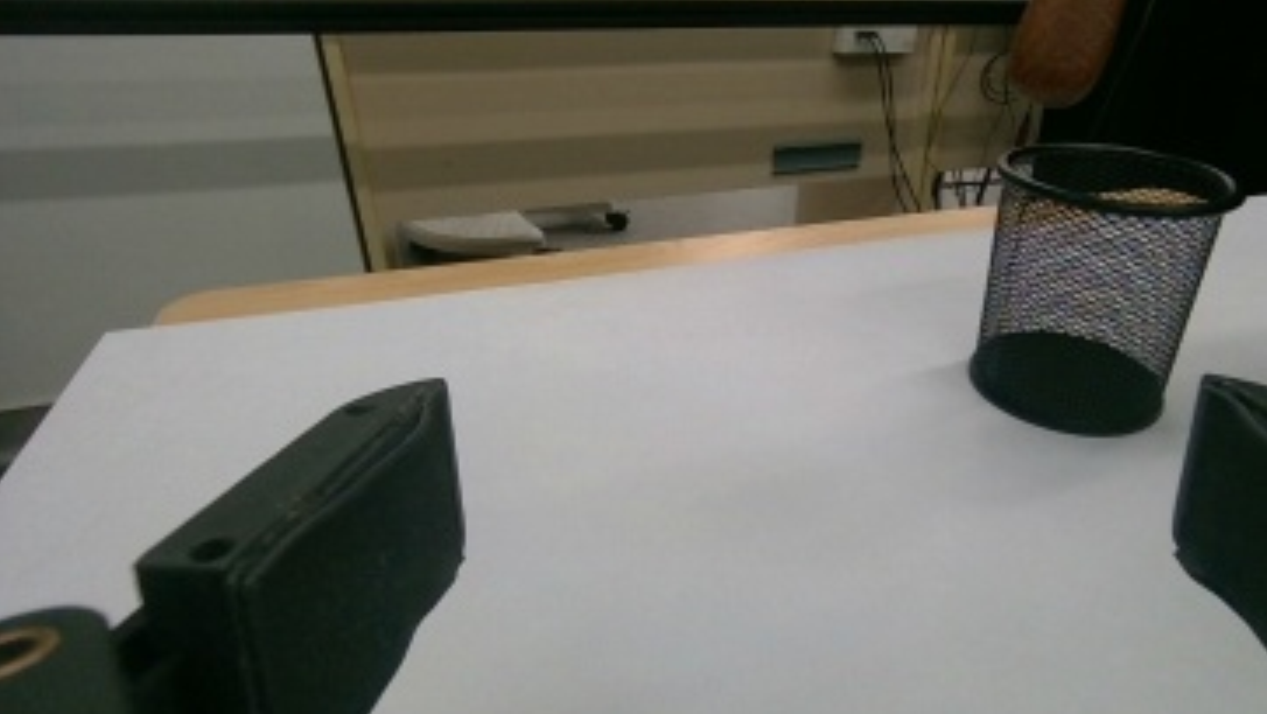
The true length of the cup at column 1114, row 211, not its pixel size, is 12 centimetres.
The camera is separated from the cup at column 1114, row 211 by 27 centimetres.
